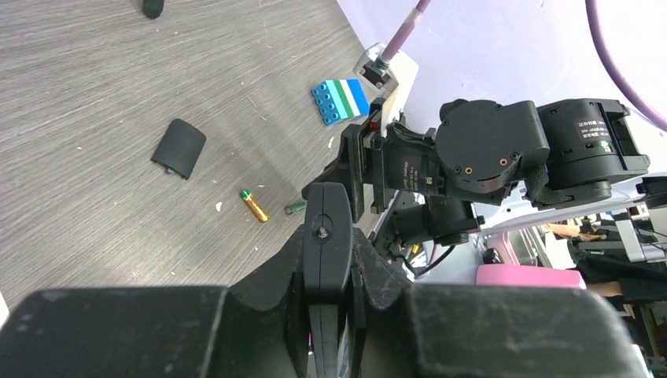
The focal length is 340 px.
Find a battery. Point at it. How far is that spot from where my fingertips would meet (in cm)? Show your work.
Where the fingertips would meet: pixel (326, 232), depth ≈ 14.9 cm
Battery: pixel (248, 198), depth ≈ 38.3 cm
Ahead = object depth - fingertip depth = 38.3 - 14.9 = 23.4 cm
Right of the fingertips ≈ -9.2 cm
Down from the fingertips ≈ -0.8 cm
Distance = √(ahead² + right² + down²) = √(23.4² + (-9.2)² + (-0.8)²) = 25.2 cm
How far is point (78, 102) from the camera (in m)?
0.289
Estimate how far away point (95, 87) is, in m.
0.302
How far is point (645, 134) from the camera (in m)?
0.276
